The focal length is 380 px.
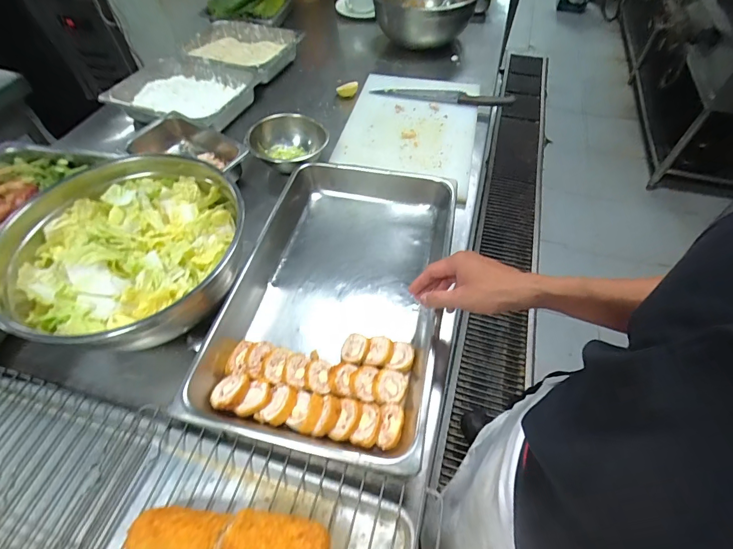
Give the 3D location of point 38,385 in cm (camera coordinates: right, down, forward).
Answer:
(-46.5, 15.7, 54.0)

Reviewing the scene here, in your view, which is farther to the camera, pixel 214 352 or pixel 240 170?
pixel 240 170

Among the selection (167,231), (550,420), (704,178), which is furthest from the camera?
(704,178)

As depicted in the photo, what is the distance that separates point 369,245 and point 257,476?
1.404 ft

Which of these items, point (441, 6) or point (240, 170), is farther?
point (441, 6)

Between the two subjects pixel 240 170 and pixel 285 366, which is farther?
pixel 240 170

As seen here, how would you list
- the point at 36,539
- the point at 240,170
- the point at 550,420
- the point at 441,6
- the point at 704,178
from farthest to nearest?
the point at 704,178
the point at 441,6
the point at 240,170
the point at 36,539
the point at 550,420

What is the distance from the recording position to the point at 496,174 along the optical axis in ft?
7.866

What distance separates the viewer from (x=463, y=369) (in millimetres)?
1539

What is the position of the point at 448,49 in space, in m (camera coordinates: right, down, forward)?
(0.271, -0.740, 1.254)

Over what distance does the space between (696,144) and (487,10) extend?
1456 millimetres

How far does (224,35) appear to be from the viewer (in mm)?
1354

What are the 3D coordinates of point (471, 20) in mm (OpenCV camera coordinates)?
(364, -882, 1325)

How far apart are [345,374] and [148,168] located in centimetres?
50.9

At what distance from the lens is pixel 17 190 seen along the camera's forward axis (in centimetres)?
74.8

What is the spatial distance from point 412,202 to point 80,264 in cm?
57.7

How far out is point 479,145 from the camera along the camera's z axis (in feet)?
3.106

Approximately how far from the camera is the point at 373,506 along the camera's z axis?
447 millimetres

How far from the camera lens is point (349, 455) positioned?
450mm

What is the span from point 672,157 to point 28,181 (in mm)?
2803

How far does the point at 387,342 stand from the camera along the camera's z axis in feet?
1.861

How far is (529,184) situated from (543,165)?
0.261 metres

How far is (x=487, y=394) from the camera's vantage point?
150.7 cm
